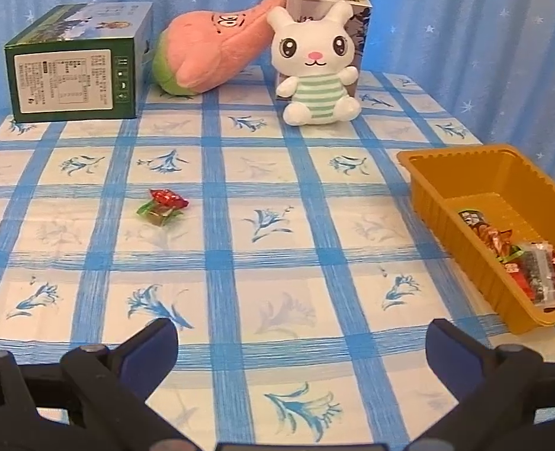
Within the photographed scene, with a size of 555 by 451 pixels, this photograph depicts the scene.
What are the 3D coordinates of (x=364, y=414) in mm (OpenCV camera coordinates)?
(67, 150, 323)

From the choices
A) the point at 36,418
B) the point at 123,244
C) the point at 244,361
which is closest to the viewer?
the point at 36,418

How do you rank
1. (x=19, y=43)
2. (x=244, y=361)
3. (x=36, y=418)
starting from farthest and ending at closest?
(x=19, y=43) > (x=244, y=361) > (x=36, y=418)

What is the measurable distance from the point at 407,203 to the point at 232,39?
1.236 ft

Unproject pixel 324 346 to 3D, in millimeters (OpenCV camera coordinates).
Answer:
(40, 105, 372)

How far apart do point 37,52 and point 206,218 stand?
1.190 feet

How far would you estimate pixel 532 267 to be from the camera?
0.426m

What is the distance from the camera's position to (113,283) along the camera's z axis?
39.7cm

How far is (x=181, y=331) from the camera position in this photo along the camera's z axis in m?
0.368

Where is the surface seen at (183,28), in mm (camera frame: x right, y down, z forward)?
(-155, -316, 654)

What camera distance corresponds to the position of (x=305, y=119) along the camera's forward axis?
0.637m

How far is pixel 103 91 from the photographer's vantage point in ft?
1.939

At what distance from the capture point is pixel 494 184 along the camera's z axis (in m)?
0.578

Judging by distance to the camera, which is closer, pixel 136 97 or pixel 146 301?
pixel 146 301

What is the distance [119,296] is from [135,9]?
1.842 feet

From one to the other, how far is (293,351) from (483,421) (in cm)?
30.9

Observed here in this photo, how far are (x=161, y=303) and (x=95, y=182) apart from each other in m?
0.203

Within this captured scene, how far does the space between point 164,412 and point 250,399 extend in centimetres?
6.8

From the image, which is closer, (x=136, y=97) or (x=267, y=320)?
(x=267, y=320)

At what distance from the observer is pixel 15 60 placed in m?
0.530

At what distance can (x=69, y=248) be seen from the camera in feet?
1.385

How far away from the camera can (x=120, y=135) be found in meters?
0.591

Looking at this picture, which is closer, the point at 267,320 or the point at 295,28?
the point at 267,320
